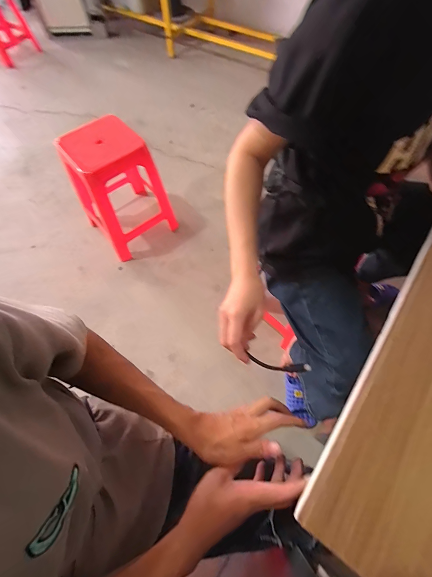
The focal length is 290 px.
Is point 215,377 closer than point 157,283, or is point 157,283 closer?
point 215,377

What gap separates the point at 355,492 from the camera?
0.288 m

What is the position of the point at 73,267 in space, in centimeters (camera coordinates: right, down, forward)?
(-67.7, -9.9, 137.0)

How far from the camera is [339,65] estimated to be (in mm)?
332

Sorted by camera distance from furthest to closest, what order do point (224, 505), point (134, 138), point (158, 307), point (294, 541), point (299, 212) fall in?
point (158, 307) > point (134, 138) > point (299, 212) > point (294, 541) > point (224, 505)

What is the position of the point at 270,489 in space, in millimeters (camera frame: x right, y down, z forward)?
(64, 235, 337)

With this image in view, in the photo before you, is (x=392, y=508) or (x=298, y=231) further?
(x=298, y=231)

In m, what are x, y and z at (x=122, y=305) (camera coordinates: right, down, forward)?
(-0.415, 0.074, 1.271)

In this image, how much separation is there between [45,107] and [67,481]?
2.284 meters

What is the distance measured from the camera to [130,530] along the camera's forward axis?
1.226 feet

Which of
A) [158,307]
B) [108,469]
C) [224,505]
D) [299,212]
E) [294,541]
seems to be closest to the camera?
[224,505]

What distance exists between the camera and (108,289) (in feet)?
4.224

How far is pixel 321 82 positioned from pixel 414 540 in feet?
1.623

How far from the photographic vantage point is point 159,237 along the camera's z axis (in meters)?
1.393

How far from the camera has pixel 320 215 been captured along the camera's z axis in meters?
0.561

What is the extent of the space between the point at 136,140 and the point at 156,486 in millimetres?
1048

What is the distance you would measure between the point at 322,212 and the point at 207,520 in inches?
20.37

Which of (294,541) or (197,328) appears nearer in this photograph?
(294,541)

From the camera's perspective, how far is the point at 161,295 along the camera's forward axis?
4.176 ft

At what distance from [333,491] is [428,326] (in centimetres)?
23.1

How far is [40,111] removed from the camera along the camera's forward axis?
5.932 ft

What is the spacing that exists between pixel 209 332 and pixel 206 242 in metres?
0.432

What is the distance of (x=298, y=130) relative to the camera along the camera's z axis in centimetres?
42.8
